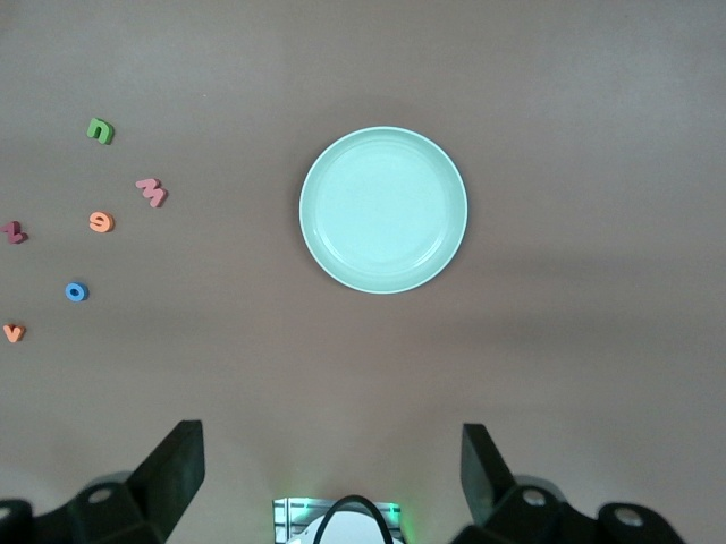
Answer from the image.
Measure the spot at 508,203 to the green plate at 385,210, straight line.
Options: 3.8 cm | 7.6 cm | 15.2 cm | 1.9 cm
15.2 cm

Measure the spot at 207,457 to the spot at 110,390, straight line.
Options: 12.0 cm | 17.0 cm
17.0 cm

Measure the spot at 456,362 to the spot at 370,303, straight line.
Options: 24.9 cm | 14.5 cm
14.5 cm

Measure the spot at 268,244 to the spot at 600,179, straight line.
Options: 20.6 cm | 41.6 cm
41.6 cm

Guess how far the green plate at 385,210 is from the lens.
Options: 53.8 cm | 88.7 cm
53.8 cm

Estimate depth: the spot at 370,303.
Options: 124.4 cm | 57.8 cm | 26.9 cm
57.8 cm

